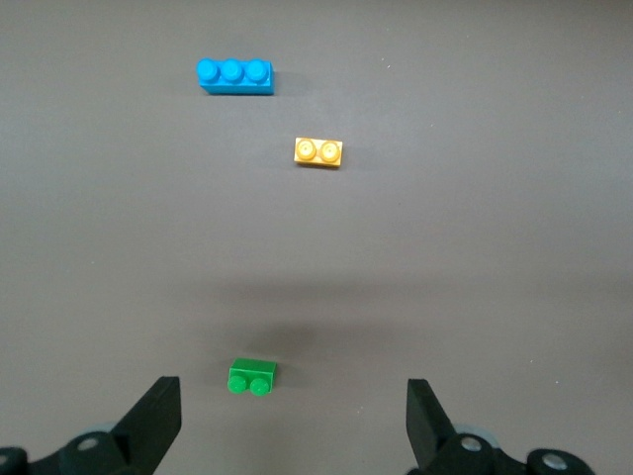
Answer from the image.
From the camera's point of view, which way should the gripper move to reach the green brick located at (253, 375), right or left? -> Left
Which of the blue brick located at (231, 76) or the green brick located at (253, 375) would a wiper moving upward from the image's bottom border reach sooner? -> The green brick
